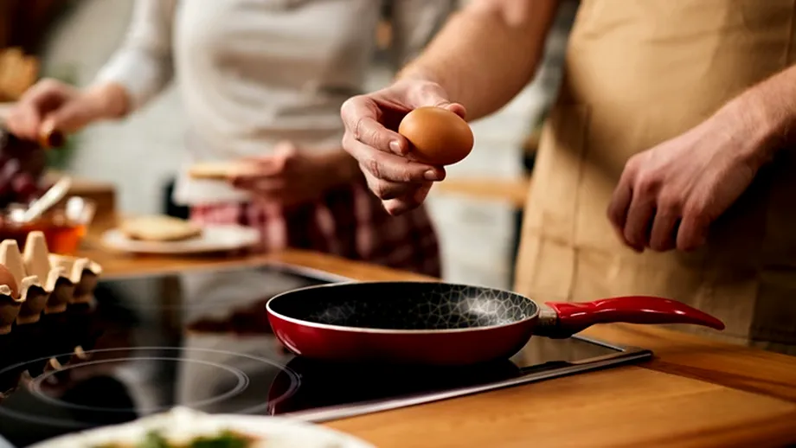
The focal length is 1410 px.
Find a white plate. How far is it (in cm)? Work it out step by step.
Position in the image: (187, 246)
Edge pixels: (104, 244), (258, 237)
Apparent span = sqrt((258 - 104)^2 + (244 - 237)^2) = 154 px
Real span ≈ 18.3 cm
Depth = focal length * real span / apparent span = 1410 * 18.3 / 154 = 167.6 cm
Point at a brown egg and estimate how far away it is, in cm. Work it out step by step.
Position in the image: (437, 136)
Edge pixels: (401, 121), (471, 150)
Apparent span = sqrt((471 - 401)^2 + (150 - 121)^2) = 76 px
Real span ≈ 6.1 cm
Depth = focal length * real span / apparent span = 1410 * 6.1 / 76 = 113.2 cm
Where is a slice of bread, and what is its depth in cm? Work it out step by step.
Position in the image: (159, 228)
Edge pixels: (119, 227), (201, 230)
Apparent span = sqrt((201 - 119)^2 + (230 - 227)^2) = 82 px
Real span ≈ 9.7 cm
Depth = focal length * real span / apparent span = 1410 * 9.7 / 82 = 166.8 cm
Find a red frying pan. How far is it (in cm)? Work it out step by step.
Position in the image: (442, 320)
Edge pixels: (272, 323), (719, 320)
Apparent span = sqrt((719 - 272)^2 + (323 - 320)^2) = 447 px
Real span ≈ 34.6 cm
Depth = focal length * real span / apparent span = 1410 * 34.6 / 447 = 109.1 cm
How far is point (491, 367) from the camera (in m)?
1.04
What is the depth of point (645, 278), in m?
1.42
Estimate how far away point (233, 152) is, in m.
2.09
